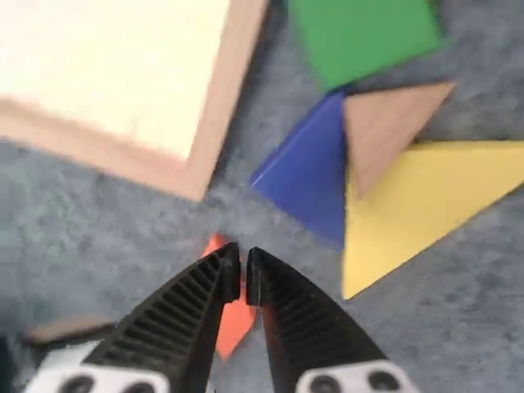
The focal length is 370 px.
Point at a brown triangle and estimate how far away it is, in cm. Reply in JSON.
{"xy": [386, 123], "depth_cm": 12.1}
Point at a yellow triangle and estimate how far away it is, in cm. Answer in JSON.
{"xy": [417, 205], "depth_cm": 13.8}
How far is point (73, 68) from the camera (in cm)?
12.2
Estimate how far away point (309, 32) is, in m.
0.109
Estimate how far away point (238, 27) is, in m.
0.108
